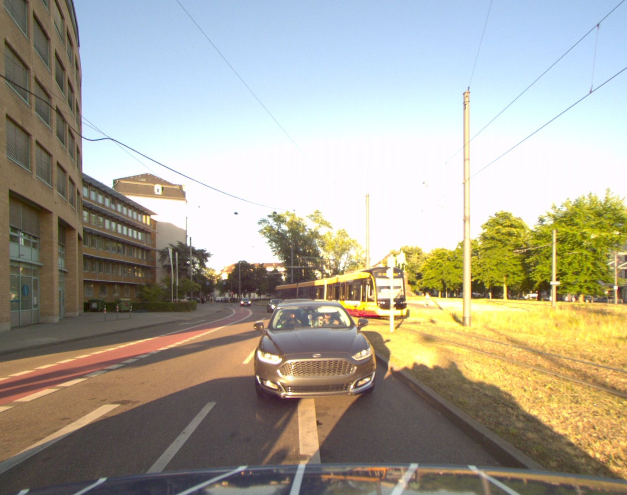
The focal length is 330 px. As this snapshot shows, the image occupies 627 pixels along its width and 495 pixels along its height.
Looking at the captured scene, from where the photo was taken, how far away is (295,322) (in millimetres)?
7401

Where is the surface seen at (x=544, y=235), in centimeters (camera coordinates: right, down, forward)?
(3440, -142, 5176)

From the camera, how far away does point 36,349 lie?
36.0 feet

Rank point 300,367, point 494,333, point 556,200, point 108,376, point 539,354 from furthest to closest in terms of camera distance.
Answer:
point 556,200
point 494,333
point 539,354
point 108,376
point 300,367

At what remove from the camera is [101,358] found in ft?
30.7

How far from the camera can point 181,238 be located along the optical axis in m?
63.7

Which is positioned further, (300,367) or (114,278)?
(114,278)

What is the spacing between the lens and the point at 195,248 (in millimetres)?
59256

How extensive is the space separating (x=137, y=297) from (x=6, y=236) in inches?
1577

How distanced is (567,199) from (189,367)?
57.8 meters

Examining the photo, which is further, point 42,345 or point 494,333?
point 494,333

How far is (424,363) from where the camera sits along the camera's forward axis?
745 centimetres

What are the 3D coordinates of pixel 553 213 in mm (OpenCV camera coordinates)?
(35569, -4588, 51994)

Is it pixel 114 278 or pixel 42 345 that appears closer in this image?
pixel 42 345

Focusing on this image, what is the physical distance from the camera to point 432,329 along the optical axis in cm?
1584

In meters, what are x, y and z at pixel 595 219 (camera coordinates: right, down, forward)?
(40.03, -3.60, 49.99)

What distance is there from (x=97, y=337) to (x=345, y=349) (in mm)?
14555

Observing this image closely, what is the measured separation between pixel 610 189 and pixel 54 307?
65.1 m

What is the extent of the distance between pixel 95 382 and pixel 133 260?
5070 cm

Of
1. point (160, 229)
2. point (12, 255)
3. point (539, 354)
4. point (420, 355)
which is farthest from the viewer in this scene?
point (160, 229)

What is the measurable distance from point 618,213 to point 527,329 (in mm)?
45245

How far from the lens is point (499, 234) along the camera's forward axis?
59.1 metres

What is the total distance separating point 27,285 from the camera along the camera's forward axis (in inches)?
750
